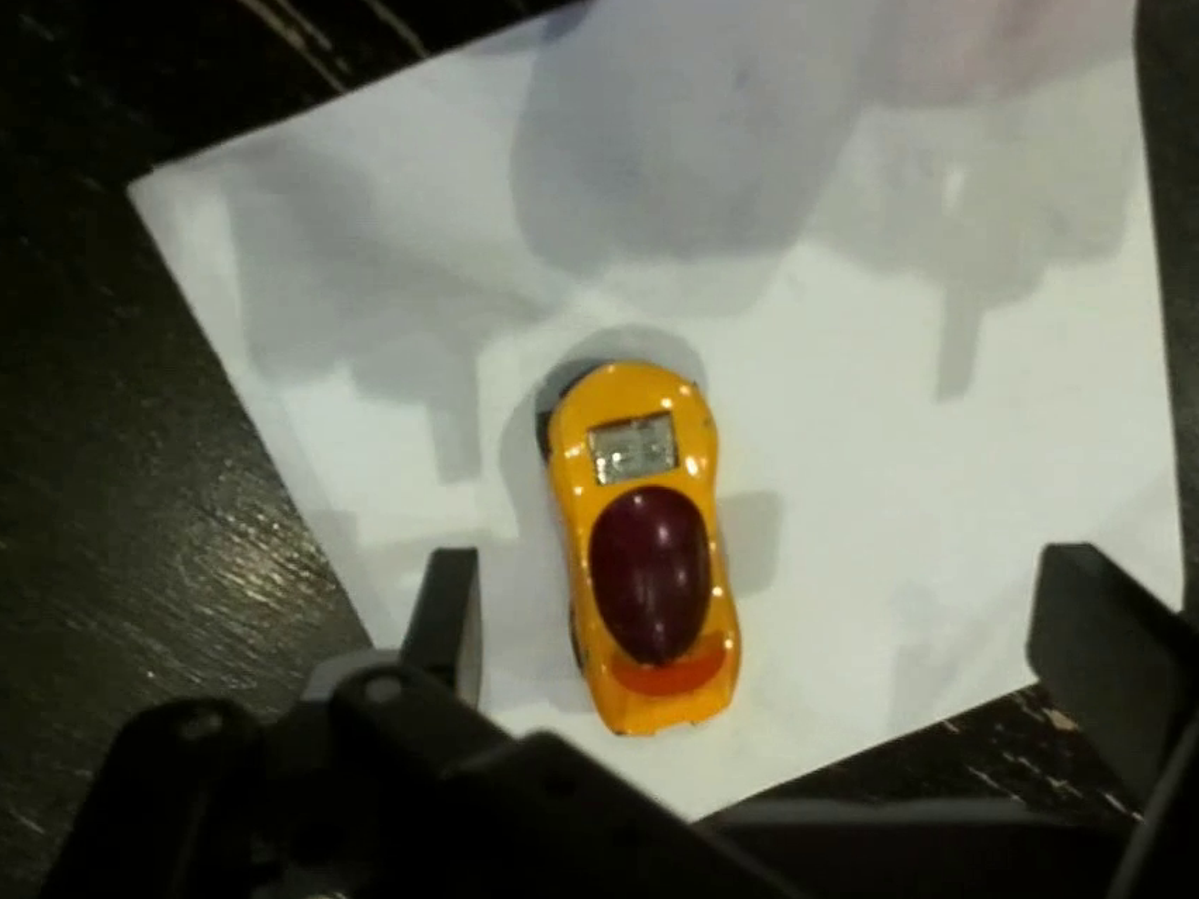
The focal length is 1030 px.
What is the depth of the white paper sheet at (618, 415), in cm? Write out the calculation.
Physical size ≈ 16.7 cm
Edges: (315, 536), (1150, 205)
Apparent size = √((1150 - 315)² + (536 - 205)²) = 898 px
Distance = focal length · physical size / apparent size = 1030 · 16.7 / 898 = 19.2 cm
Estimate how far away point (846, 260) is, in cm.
18.6
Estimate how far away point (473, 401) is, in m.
0.184
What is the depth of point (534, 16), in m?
0.161
